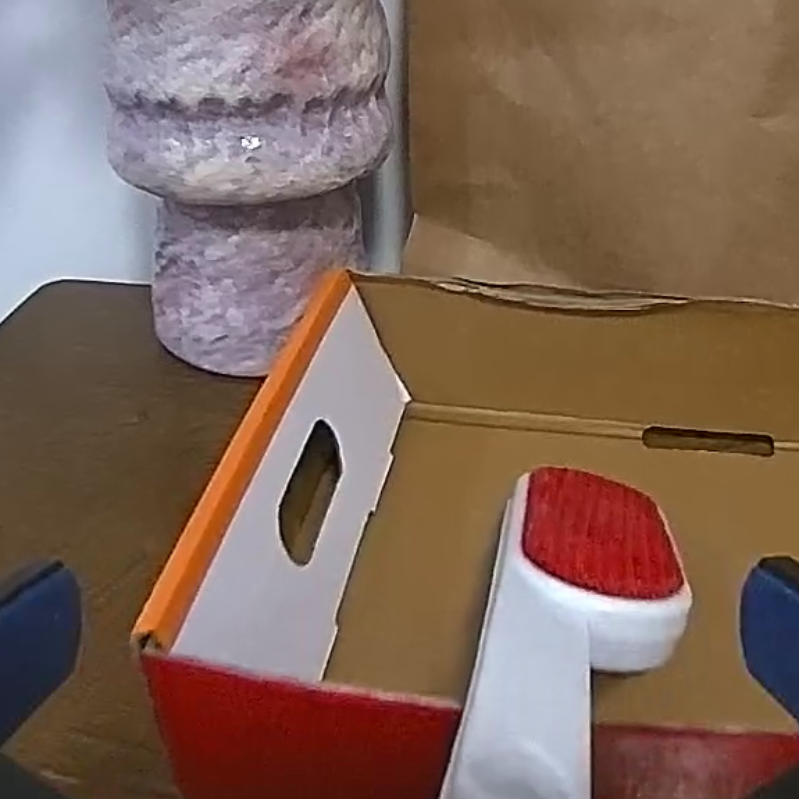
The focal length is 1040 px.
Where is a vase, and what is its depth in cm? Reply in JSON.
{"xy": [245, 77], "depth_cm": 40.6}
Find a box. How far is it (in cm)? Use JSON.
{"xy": [306, 635], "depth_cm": 31.1}
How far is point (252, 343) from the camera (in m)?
0.476
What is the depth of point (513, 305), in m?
0.425
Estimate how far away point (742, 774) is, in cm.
21.7
